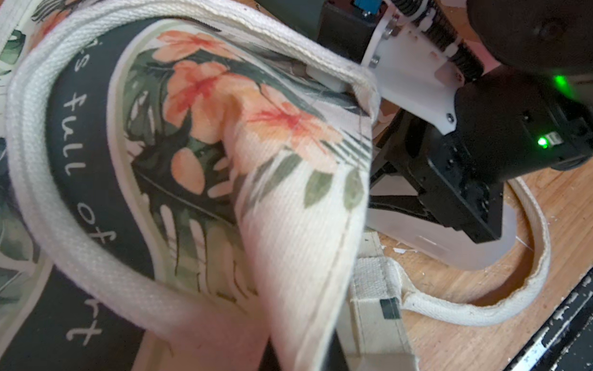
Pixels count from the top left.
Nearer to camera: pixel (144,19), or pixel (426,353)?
pixel (144,19)
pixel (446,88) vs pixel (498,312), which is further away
pixel (498,312)
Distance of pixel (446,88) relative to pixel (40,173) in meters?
0.209 m
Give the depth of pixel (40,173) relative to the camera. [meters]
0.146 m
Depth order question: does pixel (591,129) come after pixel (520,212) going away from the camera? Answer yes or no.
no
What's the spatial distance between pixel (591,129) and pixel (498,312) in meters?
0.178 m
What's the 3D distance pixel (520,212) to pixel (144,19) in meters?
0.342 m
